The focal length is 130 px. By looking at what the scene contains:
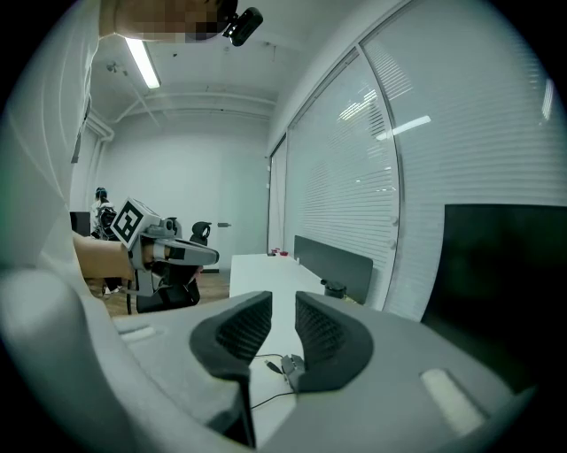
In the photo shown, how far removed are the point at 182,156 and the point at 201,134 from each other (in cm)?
59.1

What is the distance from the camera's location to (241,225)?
2.43 m

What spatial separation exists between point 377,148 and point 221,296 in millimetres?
2385

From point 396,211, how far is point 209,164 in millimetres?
2827

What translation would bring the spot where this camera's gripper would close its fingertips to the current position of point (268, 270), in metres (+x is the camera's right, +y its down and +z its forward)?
(-0.123, 0.310, 0.919)

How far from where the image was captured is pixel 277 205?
2150 mm

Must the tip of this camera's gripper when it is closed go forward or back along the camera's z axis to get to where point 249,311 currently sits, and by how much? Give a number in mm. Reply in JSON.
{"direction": "back", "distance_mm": 32}

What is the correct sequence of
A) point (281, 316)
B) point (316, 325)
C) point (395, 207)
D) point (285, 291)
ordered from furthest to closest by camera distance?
1. point (285, 291)
2. point (281, 316)
3. point (395, 207)
4. point (316, 325)

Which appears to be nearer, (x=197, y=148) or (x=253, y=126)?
(x=197, y=148)

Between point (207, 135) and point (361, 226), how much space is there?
3083mm

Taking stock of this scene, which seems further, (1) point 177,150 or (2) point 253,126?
(2) point 253,126

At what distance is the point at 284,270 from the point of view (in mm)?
1046

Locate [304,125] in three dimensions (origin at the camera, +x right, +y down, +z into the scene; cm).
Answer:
(20.7, -108.0, 123.8)

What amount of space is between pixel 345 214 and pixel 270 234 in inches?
73.10

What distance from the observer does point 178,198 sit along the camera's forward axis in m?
2.09

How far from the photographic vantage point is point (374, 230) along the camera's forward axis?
1.840ft

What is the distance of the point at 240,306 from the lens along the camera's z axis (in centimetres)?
7.3

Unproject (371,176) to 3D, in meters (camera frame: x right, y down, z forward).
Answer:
(0.430, -0.241, 0.574)

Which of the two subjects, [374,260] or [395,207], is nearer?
[395,207]

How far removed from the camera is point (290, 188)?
1.53 m

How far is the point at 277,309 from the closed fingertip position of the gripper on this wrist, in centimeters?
56.1

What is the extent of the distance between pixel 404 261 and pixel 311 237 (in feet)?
2.36

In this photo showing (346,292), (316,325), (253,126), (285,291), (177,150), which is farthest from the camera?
(253,126)

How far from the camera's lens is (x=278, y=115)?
2.03 metres

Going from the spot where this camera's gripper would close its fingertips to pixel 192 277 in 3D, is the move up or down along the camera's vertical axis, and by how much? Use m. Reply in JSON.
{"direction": "down", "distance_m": 0.050}

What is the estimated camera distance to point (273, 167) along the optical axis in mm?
2394

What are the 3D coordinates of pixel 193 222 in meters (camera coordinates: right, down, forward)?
(-1.696, -0.043, 2.188)
